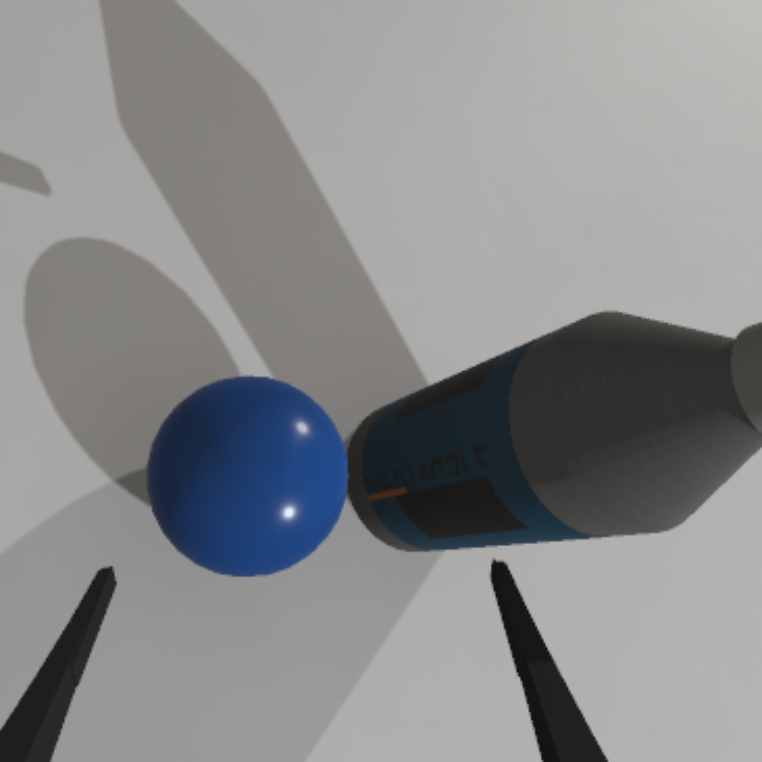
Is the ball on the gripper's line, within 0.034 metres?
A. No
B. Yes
B
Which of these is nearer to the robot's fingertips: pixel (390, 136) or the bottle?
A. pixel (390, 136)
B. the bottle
B
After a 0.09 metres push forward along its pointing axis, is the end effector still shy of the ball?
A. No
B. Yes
A
